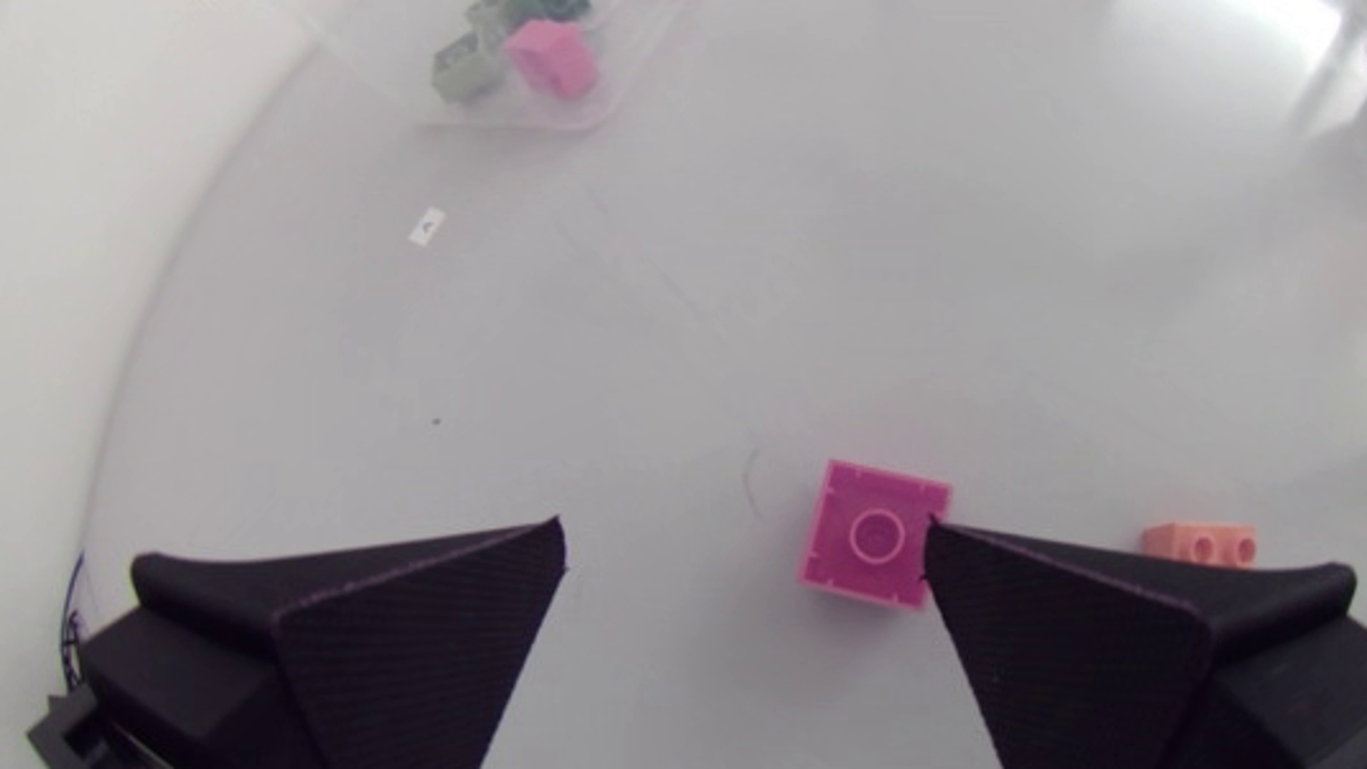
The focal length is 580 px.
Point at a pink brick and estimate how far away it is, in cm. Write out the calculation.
Position in the image: (877, 504)
Edges: (860, 599), (890, 475)
Size in pixels = √((890 − 860)² + (599 − 475)²) = 128 px
True size ≈ 3.1 cm
Distance from the camera = focal length × true size ÷ size in pixels = 580 × 3.1 ÷ 128 = 14.0 cm
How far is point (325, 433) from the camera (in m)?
0.208
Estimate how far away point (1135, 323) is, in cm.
15.4
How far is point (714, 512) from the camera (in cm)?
16.4
